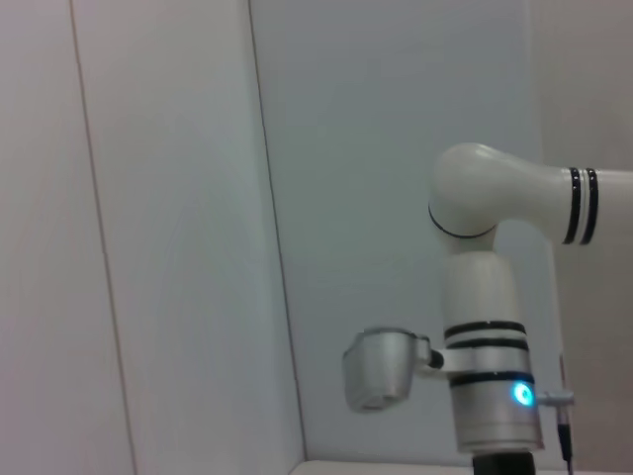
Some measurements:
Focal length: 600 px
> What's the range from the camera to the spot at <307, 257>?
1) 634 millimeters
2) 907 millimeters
2
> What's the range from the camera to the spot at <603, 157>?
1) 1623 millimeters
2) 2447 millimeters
1
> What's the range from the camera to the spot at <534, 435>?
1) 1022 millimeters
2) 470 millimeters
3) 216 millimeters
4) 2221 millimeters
2
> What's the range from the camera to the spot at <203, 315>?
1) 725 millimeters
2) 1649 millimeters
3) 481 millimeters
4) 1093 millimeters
1
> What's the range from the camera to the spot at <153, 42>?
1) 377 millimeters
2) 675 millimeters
2
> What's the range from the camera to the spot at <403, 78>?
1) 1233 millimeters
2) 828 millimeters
2
